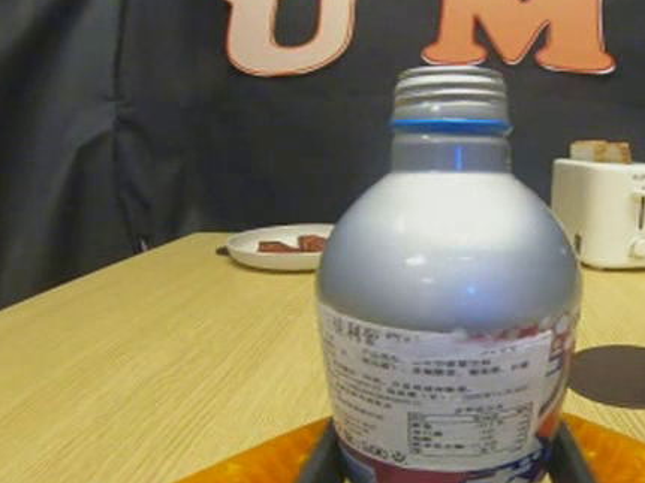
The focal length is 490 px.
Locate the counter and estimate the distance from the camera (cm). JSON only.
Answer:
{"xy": [90, 383], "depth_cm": 27.2}

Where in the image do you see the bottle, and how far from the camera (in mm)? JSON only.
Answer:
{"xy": [448, 323], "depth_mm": 91}

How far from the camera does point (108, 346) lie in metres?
0.337

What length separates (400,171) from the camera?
10.8cm

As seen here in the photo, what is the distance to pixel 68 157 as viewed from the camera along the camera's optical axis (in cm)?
78.0

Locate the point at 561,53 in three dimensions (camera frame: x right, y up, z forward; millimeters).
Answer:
(340, 330, 617)

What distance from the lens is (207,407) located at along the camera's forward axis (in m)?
0.241

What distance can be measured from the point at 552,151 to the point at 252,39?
1.757ft

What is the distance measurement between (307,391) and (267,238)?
0.424 m

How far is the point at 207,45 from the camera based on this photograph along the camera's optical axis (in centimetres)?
79.4

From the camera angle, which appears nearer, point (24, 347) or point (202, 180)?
point (24, 347)

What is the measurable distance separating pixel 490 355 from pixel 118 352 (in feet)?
0.998

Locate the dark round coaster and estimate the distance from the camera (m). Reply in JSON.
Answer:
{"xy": [635, 376], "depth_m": 0.223}

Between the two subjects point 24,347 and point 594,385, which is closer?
point 594,385

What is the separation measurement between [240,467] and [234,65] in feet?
2.638

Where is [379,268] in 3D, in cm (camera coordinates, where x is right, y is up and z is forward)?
(1.1, -0.6, 9.8)

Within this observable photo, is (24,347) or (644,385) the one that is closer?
(644,385)

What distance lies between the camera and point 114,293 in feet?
1.599

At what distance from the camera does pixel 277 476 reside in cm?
10.8

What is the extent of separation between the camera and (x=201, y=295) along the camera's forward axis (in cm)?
46.2
